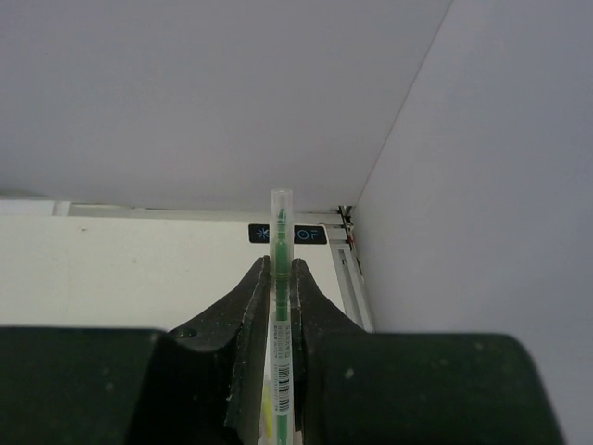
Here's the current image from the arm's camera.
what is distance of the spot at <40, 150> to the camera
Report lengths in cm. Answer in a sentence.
The z-distance from the camera to the spot at <40, 150> is 43.3 centimeters.
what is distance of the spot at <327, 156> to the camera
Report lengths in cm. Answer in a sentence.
In this image, the depth of the spot at <327, 156> is roughly 49.5 centimeters.
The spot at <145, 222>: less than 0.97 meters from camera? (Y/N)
Y.
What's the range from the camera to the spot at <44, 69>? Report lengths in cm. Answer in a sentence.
From the lens, the spot at <44, 69> is about 36.0 centimeters away.
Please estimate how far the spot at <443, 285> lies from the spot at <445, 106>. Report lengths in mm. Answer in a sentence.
As the crow flies, the spot at <443, 285> to the spot at <445, 106> is 181 millimeters.
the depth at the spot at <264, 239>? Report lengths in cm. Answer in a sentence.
The spot at <264, 239> has a depth from the camera of 50.1 centimeters.
